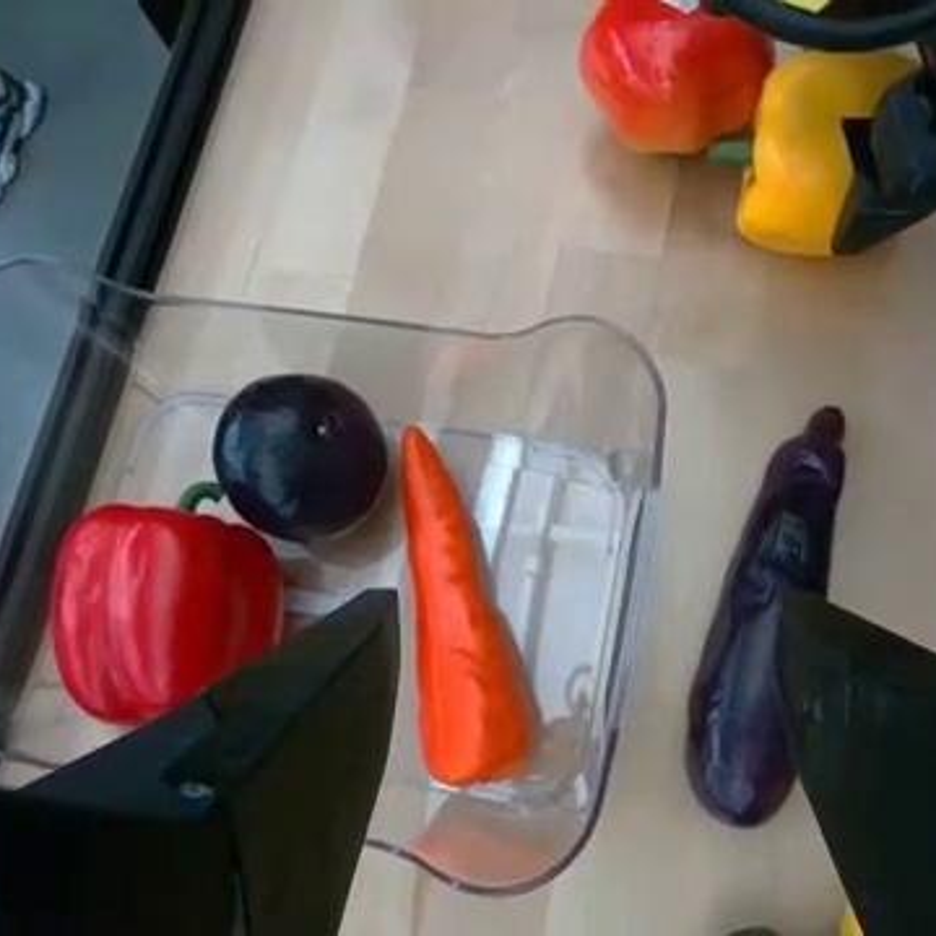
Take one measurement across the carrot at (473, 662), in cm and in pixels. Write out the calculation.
Actual size ≈ 11.3 cm
Edges: (461, 491), (483, 784)
Size in pixels = √((483 - 461)² + (784 - 491)²) = 294 px
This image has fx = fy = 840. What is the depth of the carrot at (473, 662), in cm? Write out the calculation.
Depth = focal length · actual size / size in pixels = 840 · 11.3 / 294 = 32.3 cm
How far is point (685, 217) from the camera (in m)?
0.38
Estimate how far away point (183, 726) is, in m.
0.07
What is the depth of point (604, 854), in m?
0.32
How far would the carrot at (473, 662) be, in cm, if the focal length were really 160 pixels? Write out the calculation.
Depth = focal length · actual size / size in pixels = 160 · 11.3 / 294 = 6.1 cm
